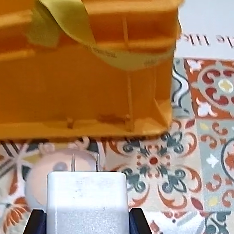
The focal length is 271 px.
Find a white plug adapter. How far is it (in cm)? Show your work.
Position in the image: (87, 219)
Edge pixels: (46, 225), (129, 224)
Size in the image = sqrt((129 - 46)^2 + (225 - 224)^2) = 83 px
True size: about 3.5 cm
Depth = focal length * true size / size in the image = 271 * 3.5 / 83 = 11.4 cm
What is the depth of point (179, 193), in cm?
22.9
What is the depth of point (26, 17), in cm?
15.6
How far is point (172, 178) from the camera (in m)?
0.24
